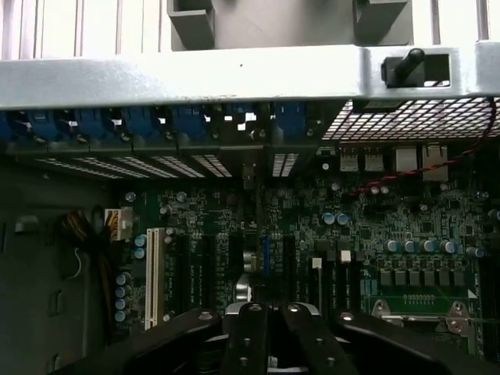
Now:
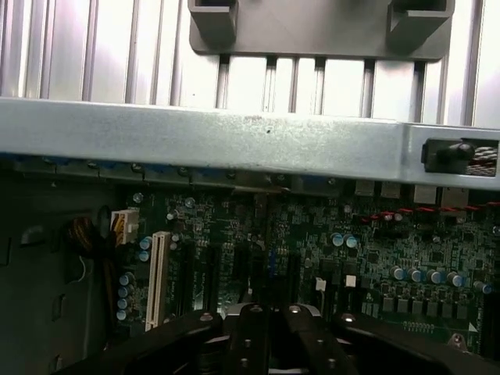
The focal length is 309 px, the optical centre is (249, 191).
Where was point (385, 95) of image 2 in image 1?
hidden
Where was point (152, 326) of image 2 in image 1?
[152, 323]
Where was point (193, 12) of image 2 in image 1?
[172, 17]
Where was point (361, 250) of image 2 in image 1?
[353, 227]
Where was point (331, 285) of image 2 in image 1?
[327, 262]
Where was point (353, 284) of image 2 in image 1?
[348, 258]
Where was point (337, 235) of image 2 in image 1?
[327, 214]
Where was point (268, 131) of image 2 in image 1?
[241, 65]
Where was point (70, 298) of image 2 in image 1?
[67, 295]
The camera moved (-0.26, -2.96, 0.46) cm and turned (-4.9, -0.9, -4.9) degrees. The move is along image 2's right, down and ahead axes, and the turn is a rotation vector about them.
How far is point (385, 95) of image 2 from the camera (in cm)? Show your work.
Same point in image 1: hidden, so can't triangulate
Depth: about 24.9 cm
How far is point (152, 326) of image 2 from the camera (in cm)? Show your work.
Same point in image 1: (152, 323)
Lens distortion: small
With the camera's turn undone = (152, 323) rotated by (4.9, 0.9, 4.9) degrees = (151, 284)
Parallax in y = 284 - 326 = -42 px
Pixels from centre = 284 - 191 = 93 px
Depth = (focal length * move down - pixels from centre * move ahead) / parallax = (309 * (-2.96) - 93 * 0.46) / (-42) = (-914.64 - 42.78) / (-42) = -957.42 / (-42) = 22.8 cm
